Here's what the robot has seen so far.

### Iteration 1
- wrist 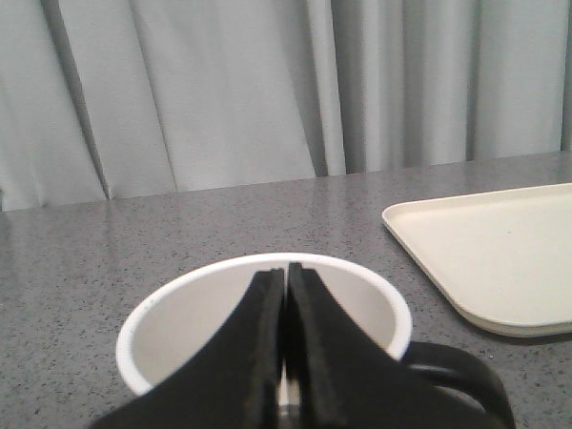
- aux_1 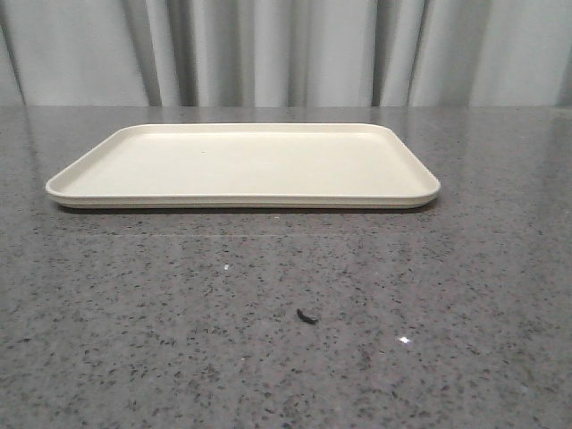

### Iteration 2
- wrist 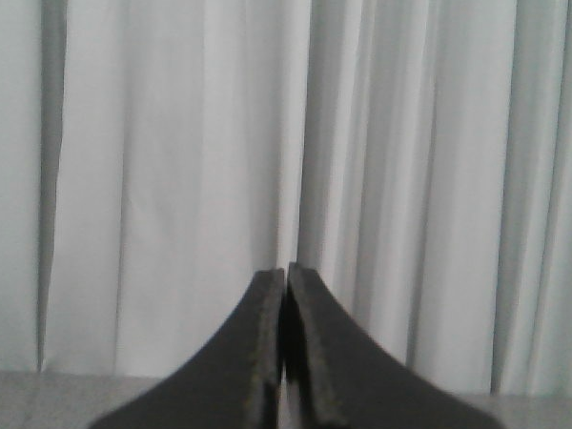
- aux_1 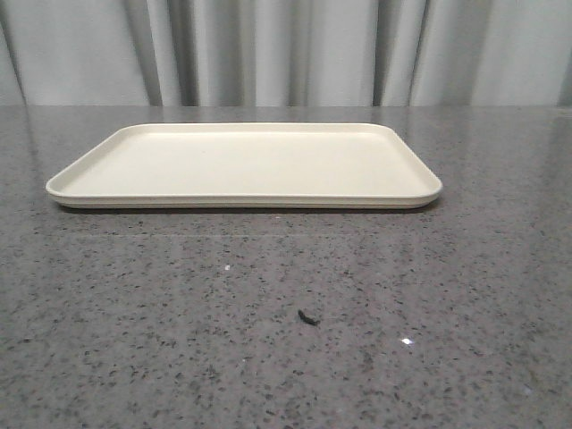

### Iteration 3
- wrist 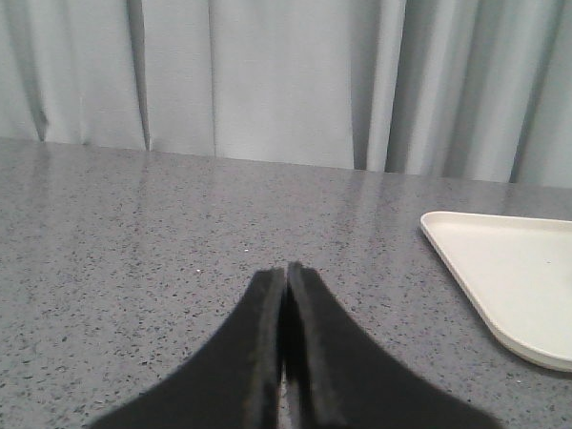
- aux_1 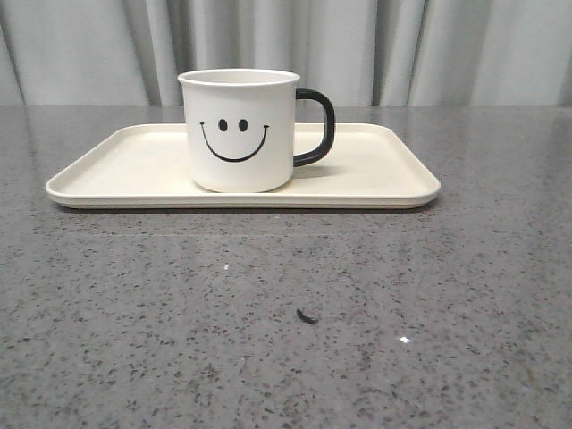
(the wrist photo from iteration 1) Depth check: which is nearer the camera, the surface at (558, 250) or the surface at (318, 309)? The surface at (318, 309)
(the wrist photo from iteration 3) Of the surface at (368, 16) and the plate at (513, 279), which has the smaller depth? The plate at (513, 279)
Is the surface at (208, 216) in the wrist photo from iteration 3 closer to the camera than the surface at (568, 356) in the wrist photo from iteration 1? No
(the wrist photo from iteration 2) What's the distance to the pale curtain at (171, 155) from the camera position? 64.9 centimeters
